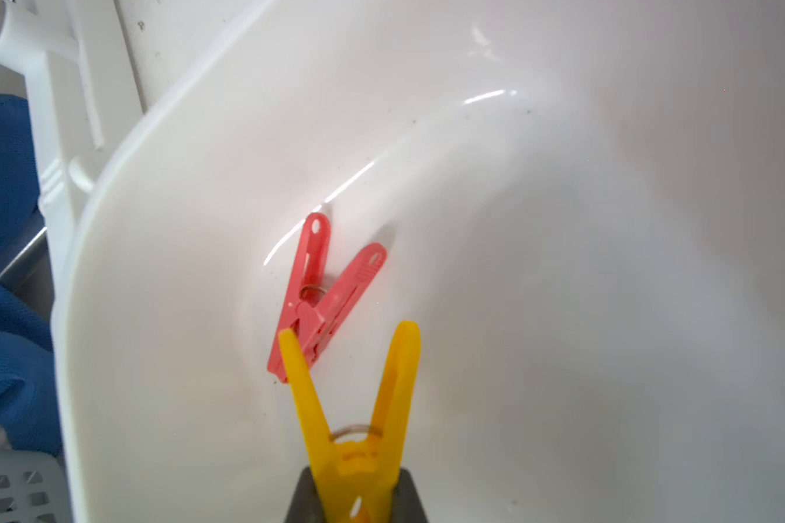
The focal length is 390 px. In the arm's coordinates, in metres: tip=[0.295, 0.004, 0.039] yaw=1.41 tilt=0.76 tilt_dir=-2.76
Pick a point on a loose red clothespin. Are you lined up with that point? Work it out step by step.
Loose red clothespin: pixel (322, 294)
Going straight down, the gripper lands at: (408, 455)
Offset right in the image ≈ -0.030 m
Offset up in the image ≈ 0.049 m
Image right, in the arm's axes = (cos(yaw), sin(yaw)) = (cos(1.41), sin(1.41)) = (0.160, 0.987)
Image up, in the arm's axes = (-sin(yaw), cos(yaw)) = (-0.987, 0.160)
Move = offset right × image right + offset up × image up = -0.030 × (0.160, 0.987) + 0.049 × (-0.987, 0.160) = (-0.053, -0.022) m
New position = tip + move = (0.295, 0.004) + (-0.053, -0.022) = (0.242, -0.018) m
Length of the move = √((-0.053)² + (-0.022)²) = 0.057 m
Lined up (within 0.02 m)? 0.057 ≥ 0.02, so no
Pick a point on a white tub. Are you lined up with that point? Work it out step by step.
White tub: pixel (614, 192)
Going straight down, the gripper lands at: (408, 455)
Offset right in the image ≈ 0.061 m
Offset up in the image ≈ 0.071 m
Image right, in the arm's axes = (cos(yaw), sin(yaw)) = (cos(1.41), sin(1.41)) = (0.160, 0.987)
Image up, in the arm's axes = (-sin(yaw), cos(yaw)) = (-0.987, 0.160)
Move = offset right × image right + offset up × image up = 0.061 × (0.160, 0.987) + 0.071 × (-0.987, 0.160) = (-0.060, 0.072) m
New position = tip + move = (0.295, 0.004) + (-0.060, 0.072) = (0.235, 0.076) m
Length of the move = √((-0.060)² + 0.072²) = 0.094 m
Lined up (within 0.02 m)? 0.094 ≥ 0.02, so no
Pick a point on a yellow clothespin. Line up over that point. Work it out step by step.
Yellow clothespin: pixel (355, 452)
Going straight down, the gripper lands at: (408, 455)
Offset right in the image ≈ 0.002 m
Offset up in the image ≈ 0.011 m
Image right, in the arm's axes = (cos(yaw), sin(yaw)) = (cos(1.41), sin(1.41)) = (0.160, 0.987)
Image up, in the arm's axes = (-sin(yaw), cos(yaw)) = (-0.987, 0.160)
Move = offset right × image right + offset up × image up = 0.002 × (0.160, 0.987) + 0.011 × (-0.987, 0.160) = (-0.011, 0.004) m
New position = tip + move = (0.295, 0.004) + (-0.011, 0.004) = (0.284, 0.008) m
Length of the move = √((-0.011)² + 0.004²) = 0.012 m
Lined up to begin with (within 0.02 m)? 0.012 < 0.02, so yes
